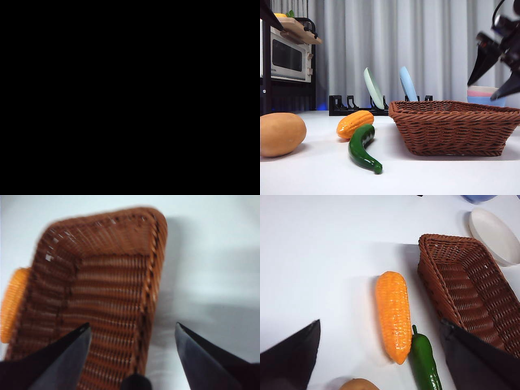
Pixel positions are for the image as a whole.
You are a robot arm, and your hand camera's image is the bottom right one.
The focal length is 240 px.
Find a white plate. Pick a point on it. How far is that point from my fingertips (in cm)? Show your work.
Where the fingertips would meet: pixel (380, 327), depth ≈ 13.3 cm
White plate: pixel (496, 236), depth ≈ 68.8 cm
Ahead = object depth − fingertip depth = 68.8 − 13.3 = 55.5 cm
Right of the fingertips ≈ 32.8 cm
Down from the fingertips ≈ -14.8 cm
Straight-line distance = √(ahead² + right² + down²) = √(55.5² + 32.8² + (-14.8)²) = 66.1 cm
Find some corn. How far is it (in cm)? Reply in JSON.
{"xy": [394, 315], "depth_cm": 32.0}
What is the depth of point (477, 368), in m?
0.092
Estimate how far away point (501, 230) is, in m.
0.711
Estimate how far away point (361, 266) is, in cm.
39.6
